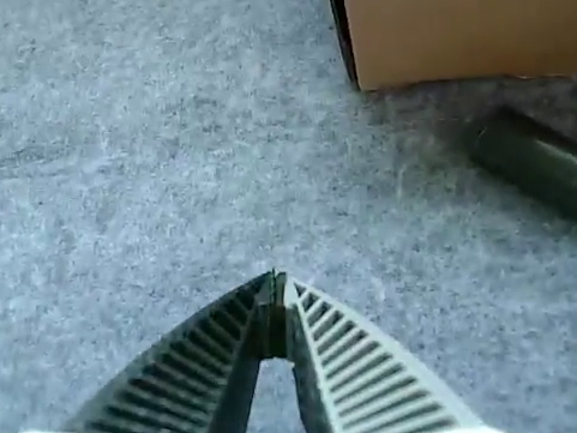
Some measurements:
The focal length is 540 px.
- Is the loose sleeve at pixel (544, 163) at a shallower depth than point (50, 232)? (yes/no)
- yes
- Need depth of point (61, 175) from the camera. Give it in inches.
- It's roughly 7.3 in from the lens.
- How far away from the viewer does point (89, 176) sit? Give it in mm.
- Its depth is about 182 mm.
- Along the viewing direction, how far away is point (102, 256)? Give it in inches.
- Somewhere near 6.7 in.
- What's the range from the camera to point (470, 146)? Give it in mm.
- Somewhere near 156 mm.
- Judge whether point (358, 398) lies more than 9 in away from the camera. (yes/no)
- no
